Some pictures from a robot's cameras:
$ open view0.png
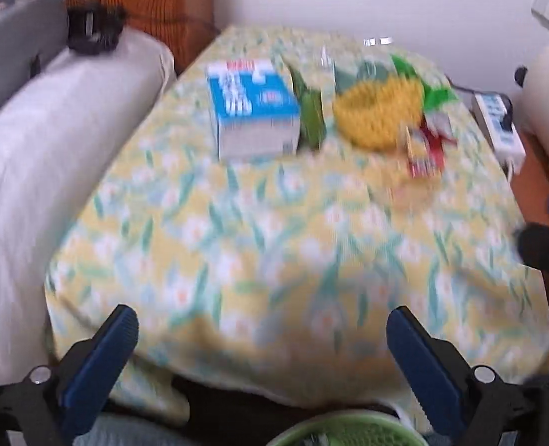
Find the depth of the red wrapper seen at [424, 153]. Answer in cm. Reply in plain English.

I'd estimate 21.0cm.

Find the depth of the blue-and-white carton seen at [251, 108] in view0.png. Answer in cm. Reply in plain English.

Around 21.5cm.

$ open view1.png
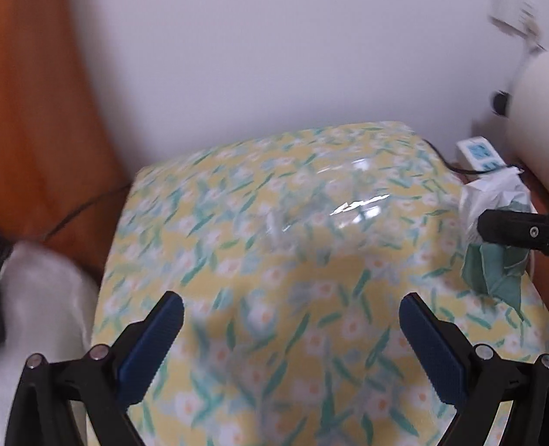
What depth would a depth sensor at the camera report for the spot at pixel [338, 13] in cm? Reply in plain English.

Somewhere near 25.8cm.

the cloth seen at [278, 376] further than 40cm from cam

no

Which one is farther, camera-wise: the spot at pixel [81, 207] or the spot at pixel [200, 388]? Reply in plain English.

The spot at pixel [81, 207] is further.

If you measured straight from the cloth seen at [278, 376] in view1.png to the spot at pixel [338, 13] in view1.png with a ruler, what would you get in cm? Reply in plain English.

Approximately 39.0cm.

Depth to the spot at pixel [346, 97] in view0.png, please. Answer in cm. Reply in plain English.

I'd say 24.9cm.

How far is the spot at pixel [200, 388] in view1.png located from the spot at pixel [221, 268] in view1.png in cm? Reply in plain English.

Estimated: 9.5cm.

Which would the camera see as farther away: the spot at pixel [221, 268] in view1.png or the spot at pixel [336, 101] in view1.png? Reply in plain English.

The spot at pixel [336, 101] in view1.png is more distant.

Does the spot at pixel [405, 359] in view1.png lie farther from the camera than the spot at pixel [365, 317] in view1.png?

no

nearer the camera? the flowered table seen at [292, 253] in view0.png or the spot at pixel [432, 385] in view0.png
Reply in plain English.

Should be the spot at pixel [432, 385] in view0.png.

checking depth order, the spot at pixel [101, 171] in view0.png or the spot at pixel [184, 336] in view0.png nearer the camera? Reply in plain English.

Looks like the spot at pixel [184, 336] in view0.png.

